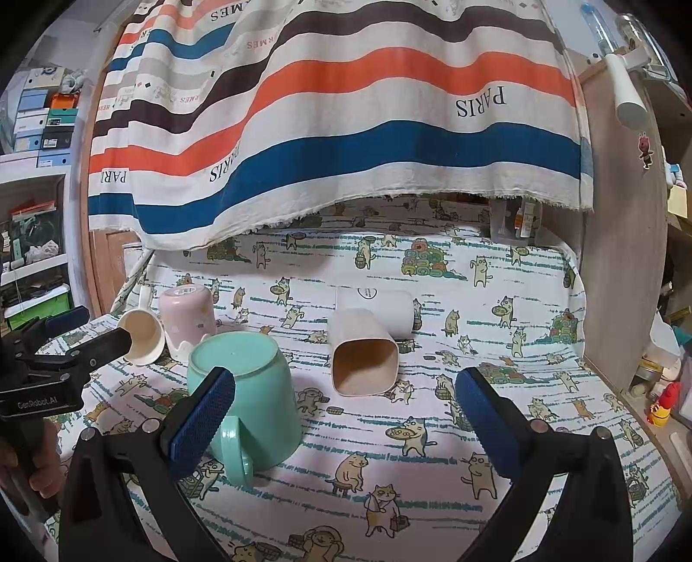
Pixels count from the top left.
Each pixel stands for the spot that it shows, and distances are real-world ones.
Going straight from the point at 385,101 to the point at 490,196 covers 21.9 cm.
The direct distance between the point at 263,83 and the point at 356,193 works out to 25.0 cm.
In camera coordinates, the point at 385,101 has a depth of 31.0 cm.
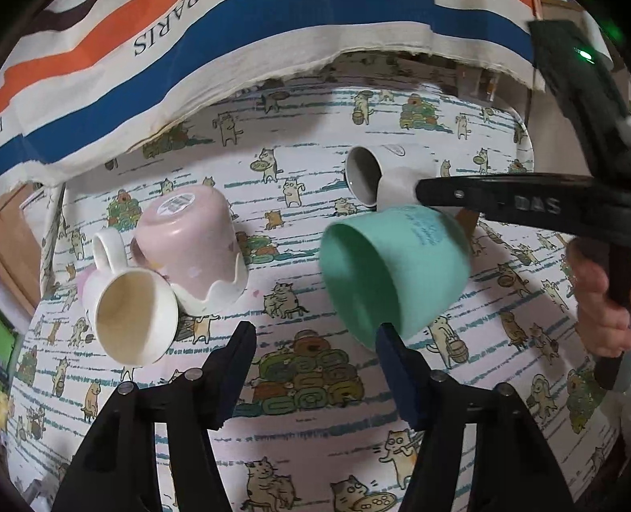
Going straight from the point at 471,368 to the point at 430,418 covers 12.5 cm.
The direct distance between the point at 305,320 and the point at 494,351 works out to 16.2 cm.
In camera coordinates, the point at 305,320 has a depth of 19.3 cm.
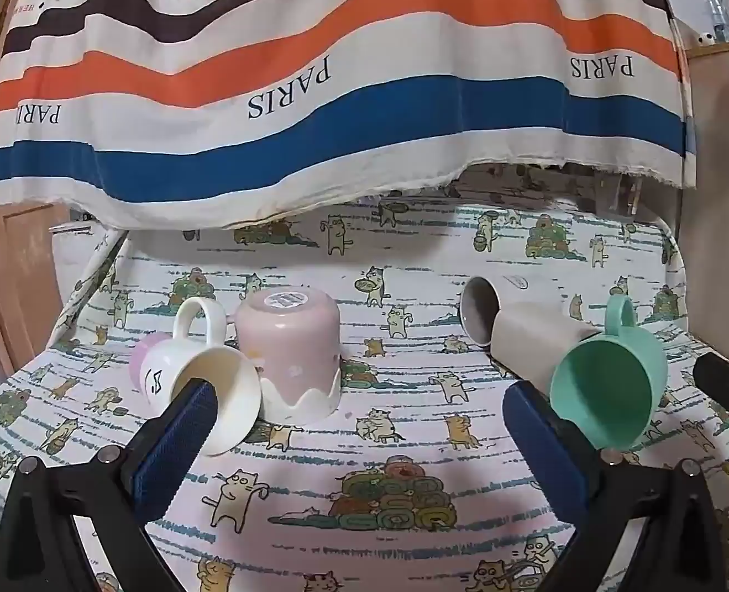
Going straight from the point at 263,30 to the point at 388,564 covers 52.0 cm.
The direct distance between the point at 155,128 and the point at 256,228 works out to 19.0 cm.
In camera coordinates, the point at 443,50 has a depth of 27.1 cm.
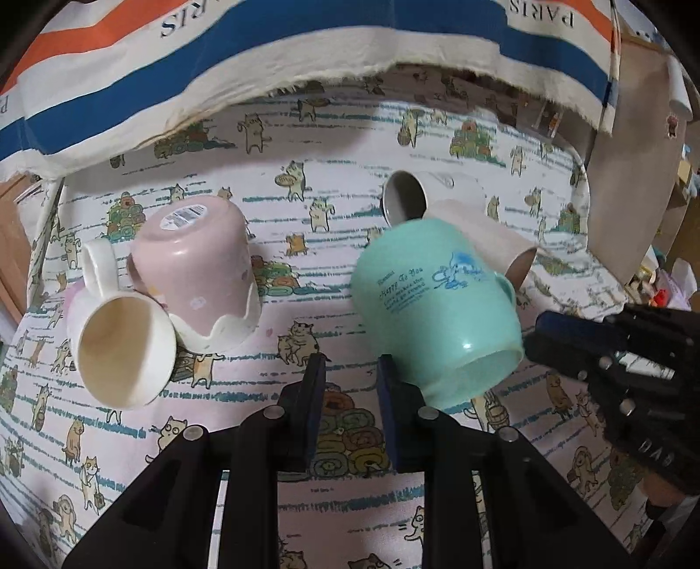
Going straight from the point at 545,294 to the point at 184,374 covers 36.1 cm.
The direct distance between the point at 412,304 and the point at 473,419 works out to 10.1 cm.
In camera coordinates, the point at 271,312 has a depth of 21.3 cm.
